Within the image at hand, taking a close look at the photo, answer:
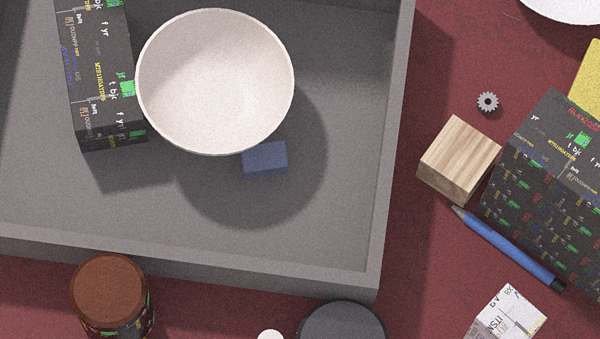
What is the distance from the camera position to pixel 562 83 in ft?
5.594

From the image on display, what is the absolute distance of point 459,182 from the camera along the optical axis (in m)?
1.619

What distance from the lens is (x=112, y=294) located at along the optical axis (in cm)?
151.5

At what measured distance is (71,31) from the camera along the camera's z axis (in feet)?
5.353

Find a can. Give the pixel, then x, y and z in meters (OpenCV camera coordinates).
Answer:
[112, 298], at (-0.160, 0.110, 1.514)

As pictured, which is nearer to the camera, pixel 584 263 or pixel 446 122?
pixel 584 263

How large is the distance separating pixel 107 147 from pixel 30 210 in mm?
92

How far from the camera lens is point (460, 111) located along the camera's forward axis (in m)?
1.695

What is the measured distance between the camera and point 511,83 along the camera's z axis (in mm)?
1704

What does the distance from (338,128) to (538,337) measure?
0.890 feet

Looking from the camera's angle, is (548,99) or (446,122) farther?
(446,122)

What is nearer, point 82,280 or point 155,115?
point 82,280

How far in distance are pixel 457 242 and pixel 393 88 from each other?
16.0cm

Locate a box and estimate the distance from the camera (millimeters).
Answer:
(100, 73), 1621 millimeters

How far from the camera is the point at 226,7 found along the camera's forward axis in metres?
1.716

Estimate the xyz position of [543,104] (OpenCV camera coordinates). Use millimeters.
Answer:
(200, -54, 1465)

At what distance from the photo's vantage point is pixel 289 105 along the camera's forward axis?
5.287ft

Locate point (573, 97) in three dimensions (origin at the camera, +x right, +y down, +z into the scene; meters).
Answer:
(0.255, -0.067, 1.659)

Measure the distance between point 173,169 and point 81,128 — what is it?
10.8 cm
